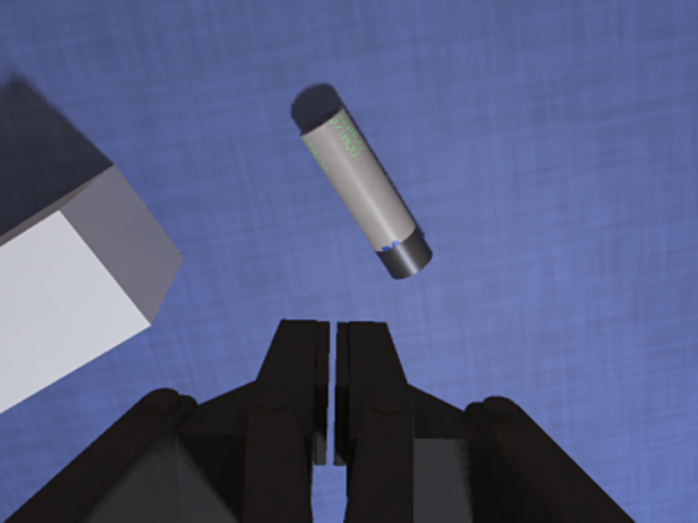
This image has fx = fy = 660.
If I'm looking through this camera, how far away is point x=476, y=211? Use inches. 10.0 in
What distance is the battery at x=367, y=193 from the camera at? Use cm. 23.1 cm
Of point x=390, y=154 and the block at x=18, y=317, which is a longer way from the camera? point x=390, y=154
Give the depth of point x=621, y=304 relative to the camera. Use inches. 10.8 in
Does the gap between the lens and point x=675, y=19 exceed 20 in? no
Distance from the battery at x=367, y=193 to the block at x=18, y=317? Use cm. 11.8 cm
